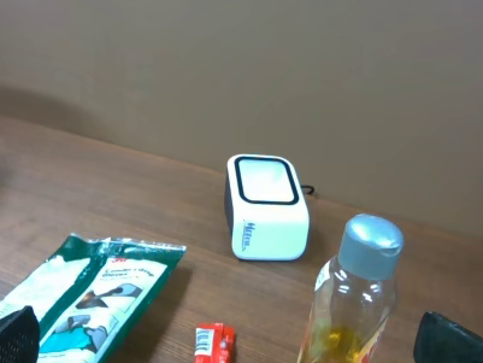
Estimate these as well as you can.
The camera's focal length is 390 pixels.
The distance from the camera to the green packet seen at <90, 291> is 34 cm.
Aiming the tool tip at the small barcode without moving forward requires 2 cm left and 18 cm down.
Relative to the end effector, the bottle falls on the right.
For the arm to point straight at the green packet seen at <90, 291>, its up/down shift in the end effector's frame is 15 cm down.
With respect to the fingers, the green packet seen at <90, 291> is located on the left.
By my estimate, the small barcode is 33 cm from the camera.
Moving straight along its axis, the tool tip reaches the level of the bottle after 9 cm.
